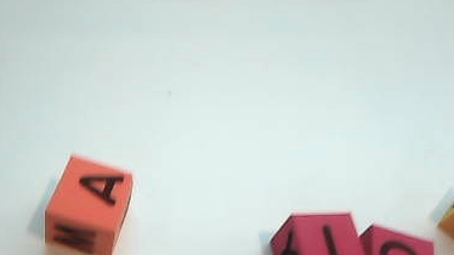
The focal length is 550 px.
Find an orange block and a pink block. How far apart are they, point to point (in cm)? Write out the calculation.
Orange block: pixel (86, 208), depth ~ 38.4 cm
Pink block: pixel (316, 247), depth ~ 40.3 cm
Difference in the image plane ~ 16.7 cm
Depth difference = 40.3 - 38.4 = 1.9 cm
Total distance = sqrt(difference in the image plane**2 + depth difference**2) = sqrt(16.7**2 + 1.9**2) = 16.8 cm
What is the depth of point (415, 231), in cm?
49.3
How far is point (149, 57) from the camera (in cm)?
55.3
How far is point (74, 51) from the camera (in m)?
0.537
